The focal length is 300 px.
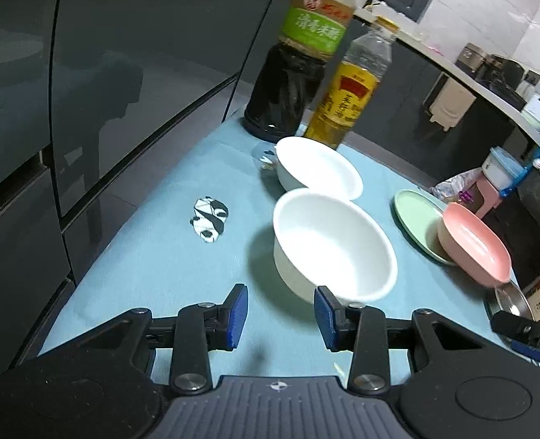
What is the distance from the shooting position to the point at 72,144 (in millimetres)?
268

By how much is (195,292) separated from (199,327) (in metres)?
0.135

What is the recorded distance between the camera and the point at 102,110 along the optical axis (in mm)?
295

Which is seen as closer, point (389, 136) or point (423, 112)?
point (423, 112)

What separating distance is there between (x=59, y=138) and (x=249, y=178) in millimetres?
209

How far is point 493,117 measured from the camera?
4.503 ft

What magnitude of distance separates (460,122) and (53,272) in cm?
190.6

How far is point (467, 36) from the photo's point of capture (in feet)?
5.075

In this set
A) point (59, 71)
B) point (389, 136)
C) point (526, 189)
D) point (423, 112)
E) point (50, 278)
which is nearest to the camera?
point (59, 71)

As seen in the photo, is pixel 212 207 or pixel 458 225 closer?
pixel 212 207

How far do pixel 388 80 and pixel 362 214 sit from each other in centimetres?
151.1

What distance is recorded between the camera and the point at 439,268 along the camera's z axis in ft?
1.174

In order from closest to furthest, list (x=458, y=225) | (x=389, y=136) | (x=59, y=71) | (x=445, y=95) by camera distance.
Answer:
(x=59, y=71) < (x=458, y=225) < (x=445, y=95) < (x=389, y=136)

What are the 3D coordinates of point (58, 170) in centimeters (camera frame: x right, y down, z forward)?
(-22.0, -5.1, 26.1)

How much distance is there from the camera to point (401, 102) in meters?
1.516

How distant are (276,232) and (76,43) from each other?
23.7 cm

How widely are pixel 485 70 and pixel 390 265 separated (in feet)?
5.931

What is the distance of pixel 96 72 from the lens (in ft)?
0.809

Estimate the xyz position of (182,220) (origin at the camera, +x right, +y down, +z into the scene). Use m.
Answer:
(-0.076, 0.001, 0.260)

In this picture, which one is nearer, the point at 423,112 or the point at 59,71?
the point at 59,71

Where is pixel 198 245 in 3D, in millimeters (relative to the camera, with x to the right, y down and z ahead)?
(-59, 21, 248)

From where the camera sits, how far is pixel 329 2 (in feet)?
0.894

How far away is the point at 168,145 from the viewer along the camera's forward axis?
0.574m
